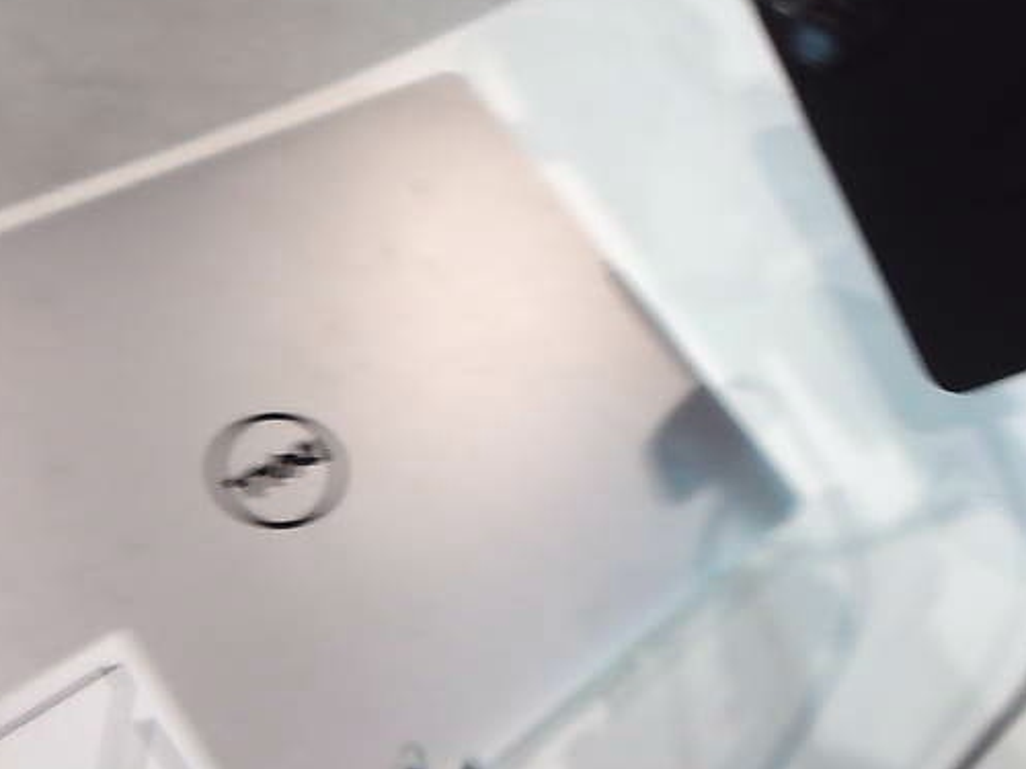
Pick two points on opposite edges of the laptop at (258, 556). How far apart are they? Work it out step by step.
Real span ≈ 20.7 cm
Edges: (7, 232), (403, 743)
Apparent span = sqrt((403 - 7)^2 + (743 - 232)^2) = 646 px
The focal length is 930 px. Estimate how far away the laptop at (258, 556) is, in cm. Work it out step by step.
Distance from the camera = focal length * real span / apparent span = 930 * 20.7 / 646 = 29.8 cm
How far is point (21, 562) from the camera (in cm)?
26.7
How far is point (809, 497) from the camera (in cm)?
38.3
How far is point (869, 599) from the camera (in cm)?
37.1
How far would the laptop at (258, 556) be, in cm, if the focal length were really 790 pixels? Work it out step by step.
Distance from the camera = focal length * real span / apparent span = 790 * 20.7 / 646 = 25.3 cm
